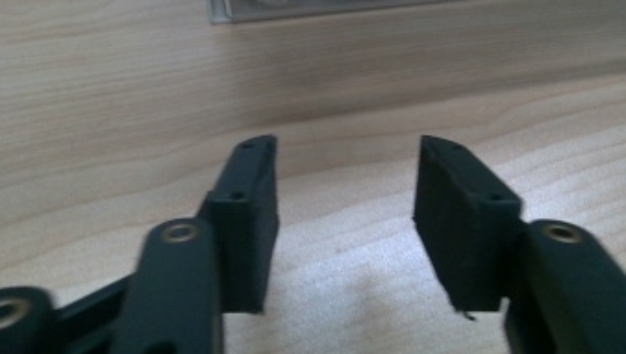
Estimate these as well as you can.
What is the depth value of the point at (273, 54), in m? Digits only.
0.182

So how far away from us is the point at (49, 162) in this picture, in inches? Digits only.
5.8

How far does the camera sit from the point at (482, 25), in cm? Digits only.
20.1

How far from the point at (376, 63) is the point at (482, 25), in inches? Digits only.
2.6

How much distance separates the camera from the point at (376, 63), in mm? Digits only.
182

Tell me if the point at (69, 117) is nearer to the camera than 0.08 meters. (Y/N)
N

